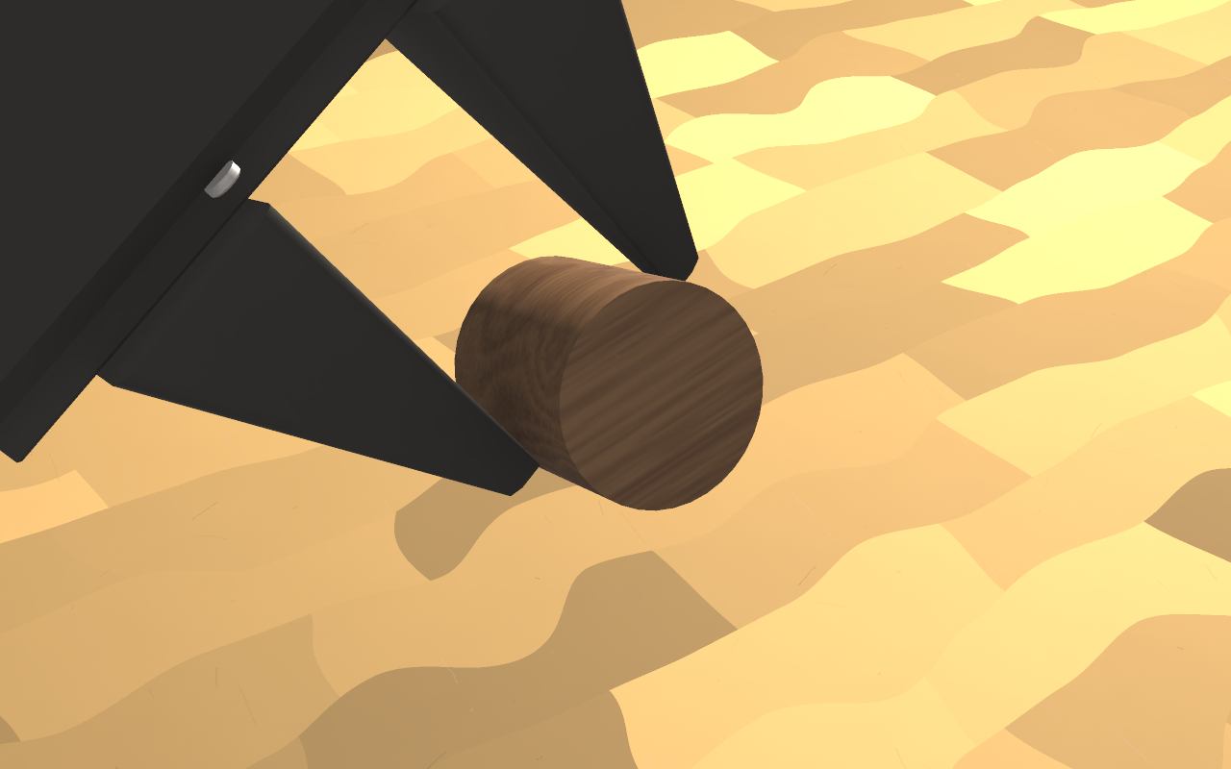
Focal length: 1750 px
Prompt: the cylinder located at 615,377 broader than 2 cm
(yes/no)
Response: Yes

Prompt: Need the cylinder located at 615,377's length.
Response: 4.7 cm

